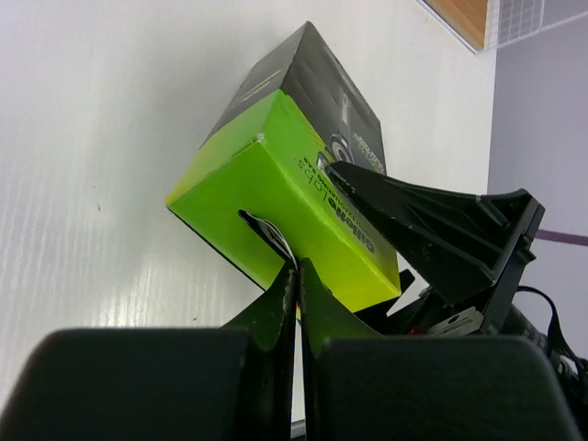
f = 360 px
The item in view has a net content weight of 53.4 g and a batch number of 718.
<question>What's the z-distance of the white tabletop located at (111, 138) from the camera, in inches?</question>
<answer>about 8.5 inches</answer>
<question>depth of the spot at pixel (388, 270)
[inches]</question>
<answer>about 6.4 inches</answer>
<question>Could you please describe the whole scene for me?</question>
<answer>A bright green and black Gillette box is held above a white surface, with one black gripper at the bottom of the view and another reaching in from the right. Part of a brown item and some white wire mesh can be seen at the top right. A plain greyish area lies along the right side.</answer>
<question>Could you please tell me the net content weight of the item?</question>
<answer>The net content weight of the item is 53.4 g.</answer>
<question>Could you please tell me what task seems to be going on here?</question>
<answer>Two black grippers seem to be handling a green and black box together.</answer>
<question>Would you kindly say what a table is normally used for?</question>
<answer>A table is normally used as a flat surface for placing and working on things.</answer>
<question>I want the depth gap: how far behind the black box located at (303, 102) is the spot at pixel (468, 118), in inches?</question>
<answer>about 12.2 inches</answer>
